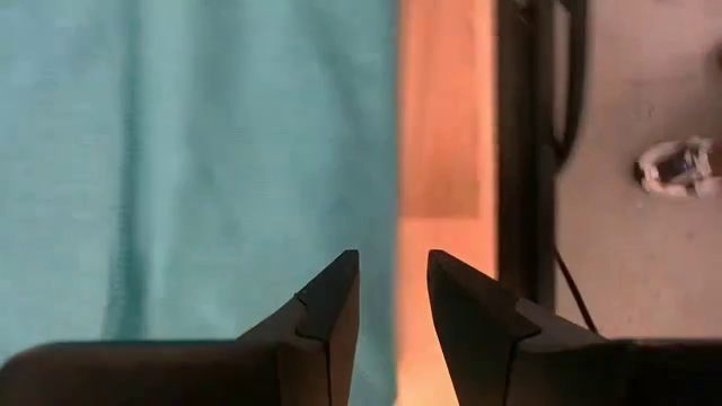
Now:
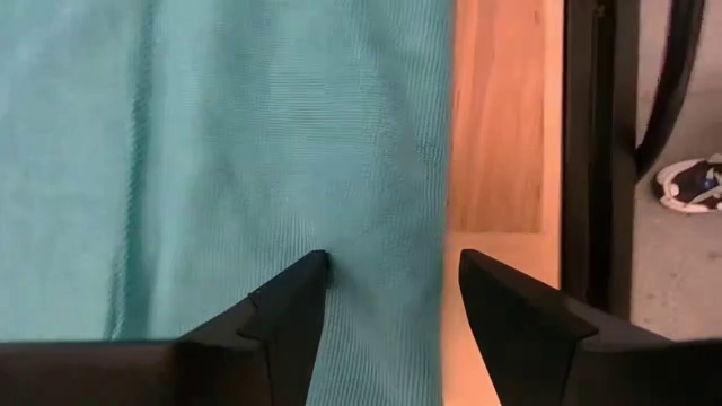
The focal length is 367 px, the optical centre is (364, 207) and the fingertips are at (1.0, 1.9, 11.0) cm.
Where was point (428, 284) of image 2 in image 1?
[383, 266]
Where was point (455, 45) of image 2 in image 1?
[400, 57]
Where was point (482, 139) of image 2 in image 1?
[427, 138]
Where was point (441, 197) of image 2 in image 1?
[393, 195]
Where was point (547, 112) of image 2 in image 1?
[482, 117]
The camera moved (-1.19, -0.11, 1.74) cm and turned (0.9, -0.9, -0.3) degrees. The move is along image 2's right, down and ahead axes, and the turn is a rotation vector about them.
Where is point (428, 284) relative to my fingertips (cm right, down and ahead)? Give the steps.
In image 1: (383, 266)
Lens distortion: small
With the camera's turn undone = (383, 266) rotated by (-0.9, 0.9, 0.3) degrees = (389, 272)
Disparity in x = 389 - 428 = -39 px
Pixels from centre = 389 - 364 = 25 px
Depth = (focal length × move right - pixels from centre × move ahead) / disparity = (367 × (-1.19) - 25 × 1.74) / (-39) = (-436.73 - 43.5) / (-39) = -480.23 / (-39) = 12.3 cm
Right of the camera = (x - centre x) × depth / focal length = (428 - 364) × 12.3 / 367 = 2.1 cm
Down from the camera = (y - centre y) × depth / focal length = (284 - 207) × 12.3 / 367 = 2.6 cm
Offset = (right, down, depth) - fingertips = (2.1, 2.6, 12.3) - (1.0, 1.9, 11.0) = (1.1, 0.7, 1.3) cm
If I closed now, would that point be between the fingertips? maybe
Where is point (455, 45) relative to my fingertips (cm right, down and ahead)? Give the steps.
In image 1: (400, 57)
Lens distortion: small
With the camera's turn undone = (400, 57) rotated by (-0.9, 0.9, 0.3) degrees = (406, 64)
Disparity in x = 406 - 455 = -49 px
Pixels from centre = 406 - 364 = 42 px
Depth = (focal length × move right - pixels from centre × move ahead) / disparity = (367 × (-1.19) - 42 × 1.74) / (-49) = (-436.73 - 73.08) / (-49) = -509.81 / (-49) = 10.4 cm
Right of the camera = (x - centre x) × depth / focal length = (455 - 364) × 10.4 / 367 = 2.6 cm
Down from the camera = (y - centre y) × depth / focal length = (45 - 207) × 10.4 / 367 = -4.6 cm
Offset = (right, down, depth) - fingertips = (2.6, -4.6, 10.4) - (1.0, 1.9, 11.0) = (1.6, -6.5, -0.6) cm
If I closed now, would that point be between the fingertips? no
